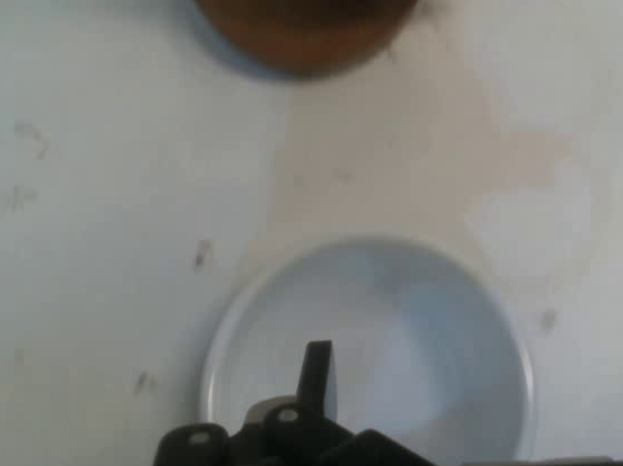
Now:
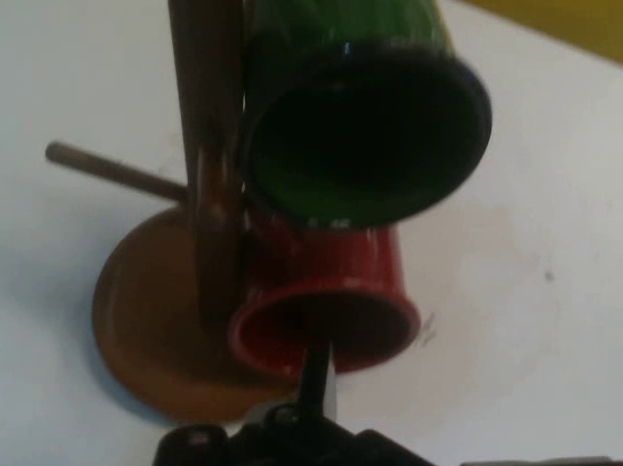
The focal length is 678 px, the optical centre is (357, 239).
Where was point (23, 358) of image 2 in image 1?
[134, 57]
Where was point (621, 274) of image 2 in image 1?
out of view
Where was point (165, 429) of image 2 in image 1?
[288, 85]
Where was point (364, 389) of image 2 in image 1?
[465, 6]
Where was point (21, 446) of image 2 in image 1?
[164, 128]
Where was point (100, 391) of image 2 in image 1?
[216, 68]
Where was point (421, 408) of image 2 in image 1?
[526, 9]
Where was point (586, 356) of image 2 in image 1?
out of view
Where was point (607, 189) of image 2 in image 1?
out of view
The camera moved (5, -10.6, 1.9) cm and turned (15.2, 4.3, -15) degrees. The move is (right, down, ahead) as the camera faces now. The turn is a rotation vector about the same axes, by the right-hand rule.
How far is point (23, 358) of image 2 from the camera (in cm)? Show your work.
Match in image 1: (134, 57)
Lens distortion: small
Corrected for the turn = (134, 57) rotated by (-15.2, -4.3, 15) degrees = (119, 181)
Disparity in y = 181 - 358 = -177 px
Pixels from centre = 181 - 239 = -58 px
Depth = (focal length * move down - pixels from centre * move ahead) / disparity = (678 * (-10.6) - (-58) * 1.9) / (-177) = (-7186.8 - (-110.2)) / (-177) = -7076.6 / (-177) = 40.0 cm
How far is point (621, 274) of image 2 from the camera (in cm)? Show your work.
Match in image 1: out of view, so can't triangulate
Depth by eye ≈ 50.4 cm
